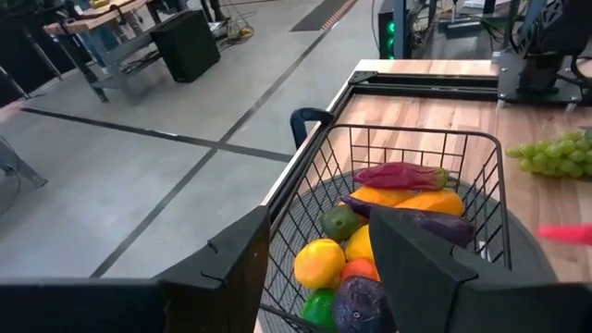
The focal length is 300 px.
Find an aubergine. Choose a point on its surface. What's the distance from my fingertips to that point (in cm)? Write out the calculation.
Where the fingertips would meet: at (325, 221), depth ≈ 11.0 cm
Aubergine: at (449, 226), depth ≈ 33.2 cm
Forward = object depth - fingertip depth = 33.2 - 11.0 = 22.2 cm
Right of the fingertips ≈ 15.8 cm
Down from the fingertips ≈ 4.5 cm
Total distance = √(forward² + right² + down²) = √(22.2² + 15.8² + 4.5²) = 27.6 cm
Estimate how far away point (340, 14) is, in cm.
383.7
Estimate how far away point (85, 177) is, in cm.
230.0
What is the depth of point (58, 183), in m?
2.313
